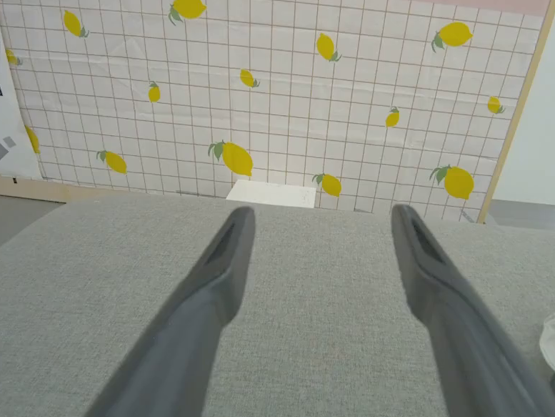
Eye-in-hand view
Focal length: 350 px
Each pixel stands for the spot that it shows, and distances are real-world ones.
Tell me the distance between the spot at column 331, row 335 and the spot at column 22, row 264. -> 11.4in
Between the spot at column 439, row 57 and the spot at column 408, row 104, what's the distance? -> 4.8in
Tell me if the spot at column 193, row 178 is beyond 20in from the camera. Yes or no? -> yes
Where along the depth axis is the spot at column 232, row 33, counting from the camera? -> 31.6in
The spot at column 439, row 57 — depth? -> 29.9in
